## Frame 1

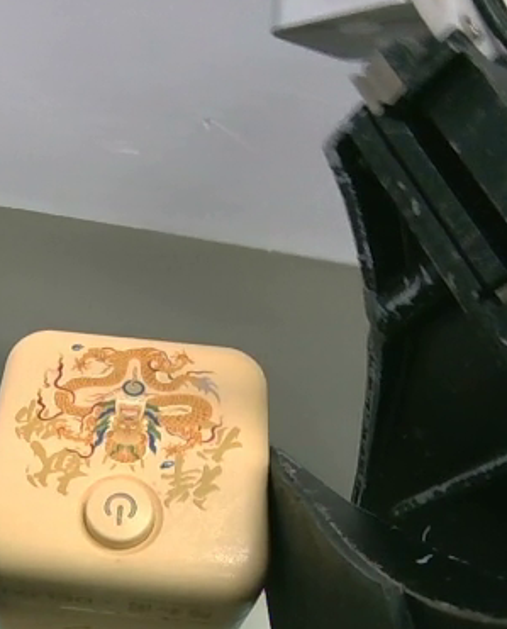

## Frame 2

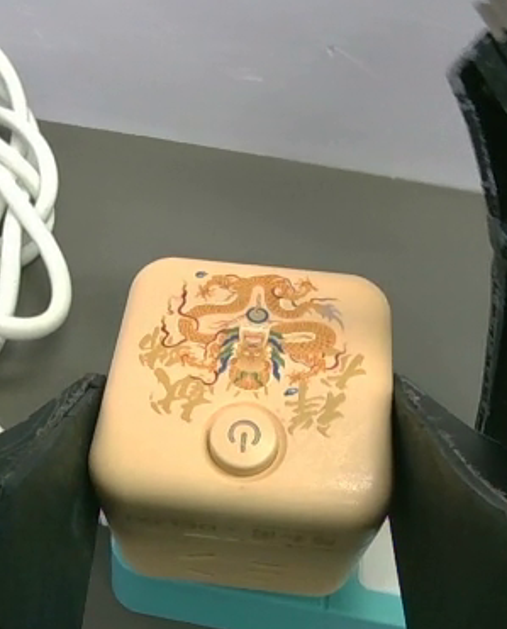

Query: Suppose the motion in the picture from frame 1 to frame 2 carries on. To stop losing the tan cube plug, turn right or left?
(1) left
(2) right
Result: 2
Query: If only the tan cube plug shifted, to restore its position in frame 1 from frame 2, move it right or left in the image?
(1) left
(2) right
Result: 1
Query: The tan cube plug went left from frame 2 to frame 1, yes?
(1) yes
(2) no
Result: 1
